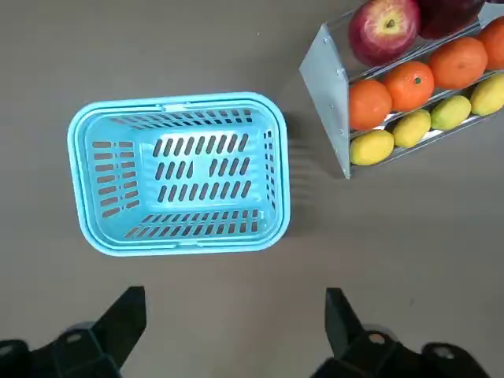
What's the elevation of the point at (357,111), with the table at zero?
about 15.5 centimetres
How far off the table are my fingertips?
about 47.7 centimetres
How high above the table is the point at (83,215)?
about 17.5 centimetres
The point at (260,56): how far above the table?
about 0.0 centimetres
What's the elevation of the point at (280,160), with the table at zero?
about 17.6 centimetres
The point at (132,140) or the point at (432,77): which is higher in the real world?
the point at (432,77)
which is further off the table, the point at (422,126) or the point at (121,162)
the point at (121,162)
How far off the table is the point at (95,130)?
about 14.5 centimetres
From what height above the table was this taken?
about 62.3 centimetres
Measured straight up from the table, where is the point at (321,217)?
about 0.0 centimetres
